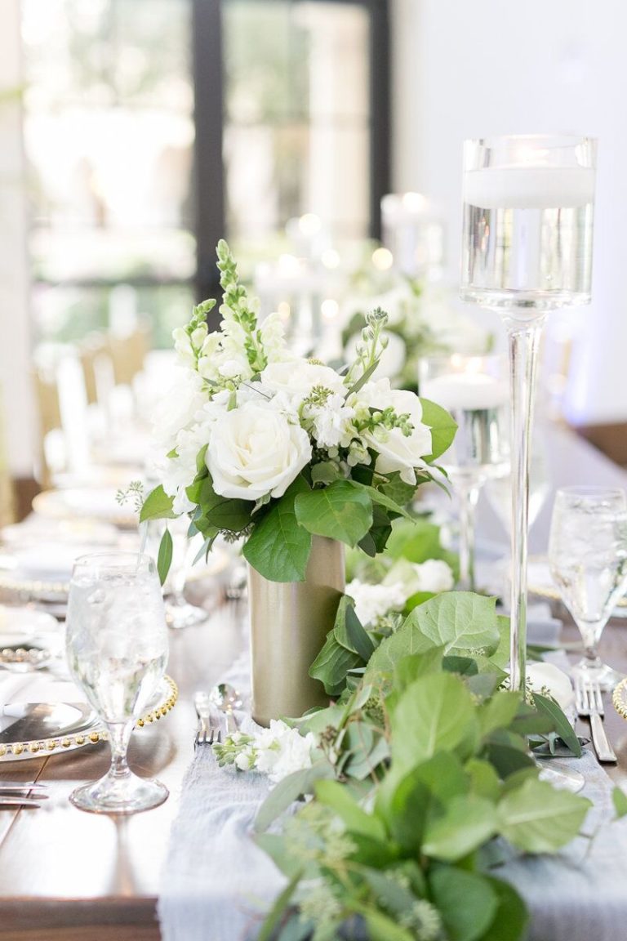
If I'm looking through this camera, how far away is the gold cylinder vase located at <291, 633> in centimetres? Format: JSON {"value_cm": 145}
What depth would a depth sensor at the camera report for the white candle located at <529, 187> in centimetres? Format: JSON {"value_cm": 132}
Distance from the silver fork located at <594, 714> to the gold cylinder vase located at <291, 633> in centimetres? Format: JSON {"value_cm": 26}
